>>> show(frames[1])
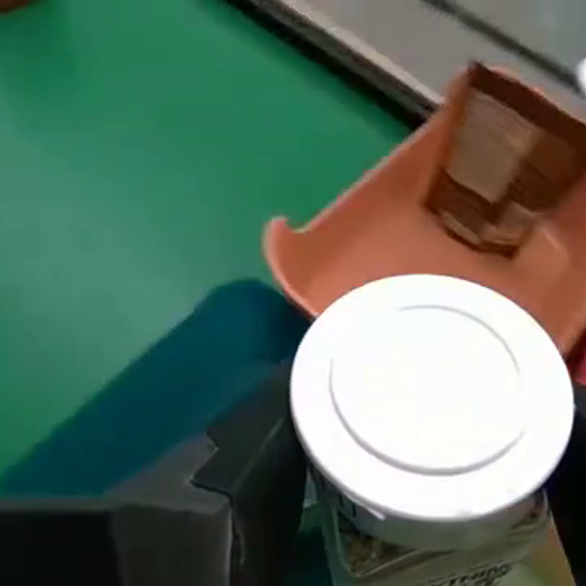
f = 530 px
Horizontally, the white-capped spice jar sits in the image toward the right.
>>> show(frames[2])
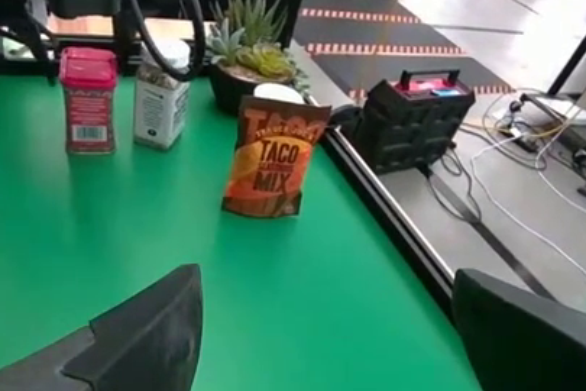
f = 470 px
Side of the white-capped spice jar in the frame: left.
